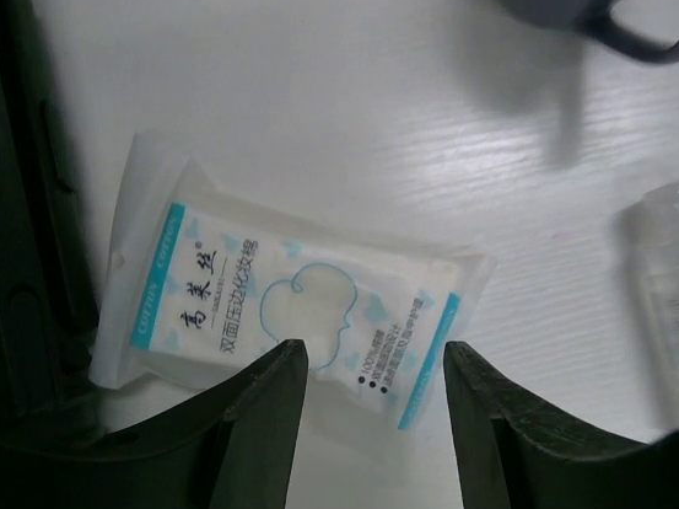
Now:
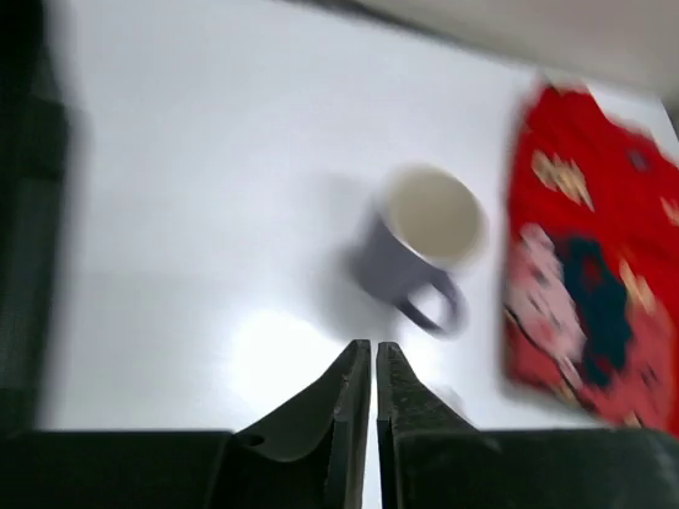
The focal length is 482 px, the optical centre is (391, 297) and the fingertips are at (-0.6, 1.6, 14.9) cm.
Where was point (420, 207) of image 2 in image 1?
out of view
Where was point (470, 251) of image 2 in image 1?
out of view
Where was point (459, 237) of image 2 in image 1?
out of view
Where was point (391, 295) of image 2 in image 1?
[571, 14]
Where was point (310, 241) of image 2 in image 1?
out of view
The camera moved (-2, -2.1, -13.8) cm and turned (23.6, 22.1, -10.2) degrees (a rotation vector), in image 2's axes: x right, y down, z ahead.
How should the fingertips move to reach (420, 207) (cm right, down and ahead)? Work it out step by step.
Same point in image 1: out of view, so can't triangulate
Depth by eye ≈ 37.1 cm
Right of the camera = (x − centre x) × depth / focal length = (420 − 391) × 37.1 / 482 = 2.2 cm
Down from the camera = (y − centre y) × depth / focal length = (207 − 297) × 37.1 / 482 = -6.9 cm
From the fingertips = (right, down, depth) − fingertips = (2.2, -6.9, 37.1) − (-0.6, 1.6, 14.9) = (2.8, -8.5, 22.2) cm
Between the fingers? no
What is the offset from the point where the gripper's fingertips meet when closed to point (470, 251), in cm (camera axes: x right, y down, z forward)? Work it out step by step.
Same point in image 1: out of view, so can't triangulate
Depth by eye ≈ 34.2 cm
Right of the camera = (x − centre x) × depth / focal length = (470 − 391) × 34.2 / 482 = 5.6 cm
Down from the camera = (y − centre y) × depth / focal length = (251 − 297) × 34.2 / 482 = -3.3 cm
From the fingertips = (right, down, depth) − fingertips = (5.6, -3.3, 34.2) − (-0.6, 1.6, 14.9) = (6.2, -4.9, 19.3) cm
Between the fingers? no
